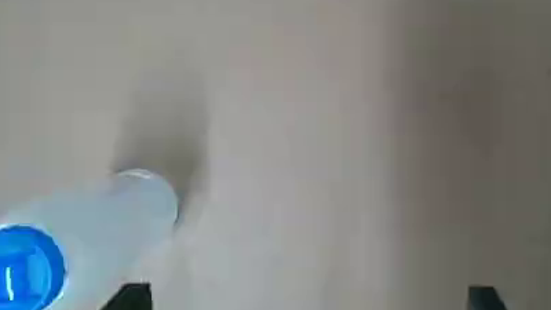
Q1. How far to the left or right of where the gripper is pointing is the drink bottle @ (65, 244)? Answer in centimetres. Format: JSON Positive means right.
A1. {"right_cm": -19.1}

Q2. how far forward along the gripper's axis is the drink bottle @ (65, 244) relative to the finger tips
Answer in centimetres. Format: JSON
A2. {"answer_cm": 21.1}

